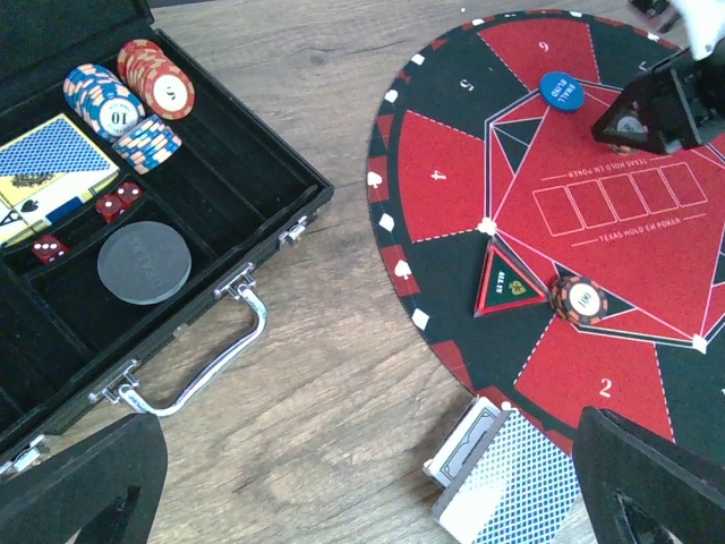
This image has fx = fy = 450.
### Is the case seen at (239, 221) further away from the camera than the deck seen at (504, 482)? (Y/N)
Y.

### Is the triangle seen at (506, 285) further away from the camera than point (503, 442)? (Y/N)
Y.

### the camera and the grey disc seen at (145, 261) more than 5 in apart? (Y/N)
Y.

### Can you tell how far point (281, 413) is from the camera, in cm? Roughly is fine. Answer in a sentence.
The camera is separated from point (281, 413) by 30 cm.

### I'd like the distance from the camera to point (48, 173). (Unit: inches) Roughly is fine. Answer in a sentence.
The distance between the lens and point (48, 173) is 12 in.

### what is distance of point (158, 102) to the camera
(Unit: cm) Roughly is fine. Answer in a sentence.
The depth of point (158, 102) is 34 cm.

